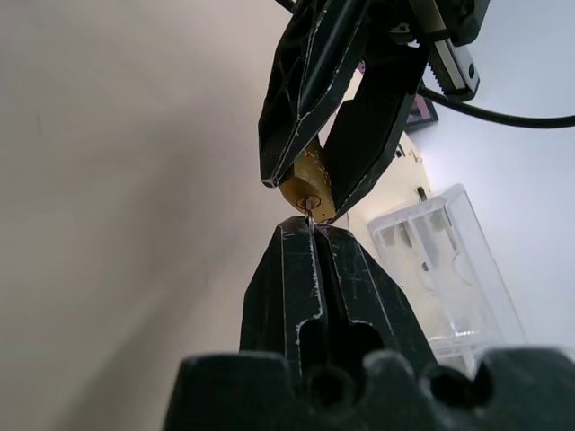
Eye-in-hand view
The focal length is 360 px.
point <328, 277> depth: 7.1 centimeters
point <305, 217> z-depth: 10.4 centimeters
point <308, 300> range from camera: 6.2 centimeters
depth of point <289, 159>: 10.5 centimeters
